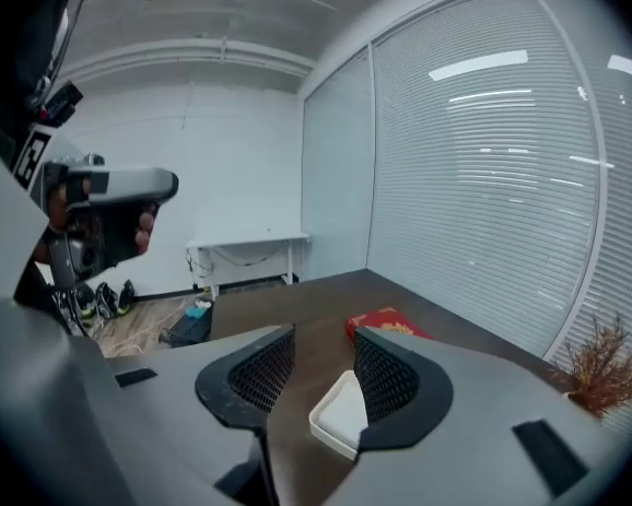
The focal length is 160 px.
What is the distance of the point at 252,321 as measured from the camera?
19.63 inches

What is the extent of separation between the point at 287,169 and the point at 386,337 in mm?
1964

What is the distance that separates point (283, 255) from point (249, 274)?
459 mm

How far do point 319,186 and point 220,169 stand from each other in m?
1.088

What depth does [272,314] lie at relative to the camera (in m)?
0.543

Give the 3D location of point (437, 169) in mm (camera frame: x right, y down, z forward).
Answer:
(543, -367, 581)

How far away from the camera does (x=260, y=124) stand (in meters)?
1.514

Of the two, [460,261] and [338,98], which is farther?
[338,98]

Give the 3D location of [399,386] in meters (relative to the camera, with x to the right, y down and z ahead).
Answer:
(0.040, 0.065, 0.063)

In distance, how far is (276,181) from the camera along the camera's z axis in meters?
1.738

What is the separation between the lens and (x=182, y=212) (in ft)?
4.813

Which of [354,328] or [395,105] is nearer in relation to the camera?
[354,328]

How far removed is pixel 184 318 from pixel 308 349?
137.1 centimetres

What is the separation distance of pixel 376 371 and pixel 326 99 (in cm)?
181.3

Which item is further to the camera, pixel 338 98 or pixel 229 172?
pixel 229 172

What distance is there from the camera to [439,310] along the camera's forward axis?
0.545m

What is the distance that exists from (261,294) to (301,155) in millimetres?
1656

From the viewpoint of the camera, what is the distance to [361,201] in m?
1.054

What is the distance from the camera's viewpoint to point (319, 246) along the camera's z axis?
1.619 m

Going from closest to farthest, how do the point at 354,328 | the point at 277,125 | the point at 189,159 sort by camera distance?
the point at 354,328 → the point at 189,159 → the point at 277,125

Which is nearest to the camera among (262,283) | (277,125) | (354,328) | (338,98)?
(354,328)

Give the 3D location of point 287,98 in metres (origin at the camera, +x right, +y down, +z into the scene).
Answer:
(-0.367, -1.853, 1.527)

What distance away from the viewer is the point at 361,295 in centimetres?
67.5
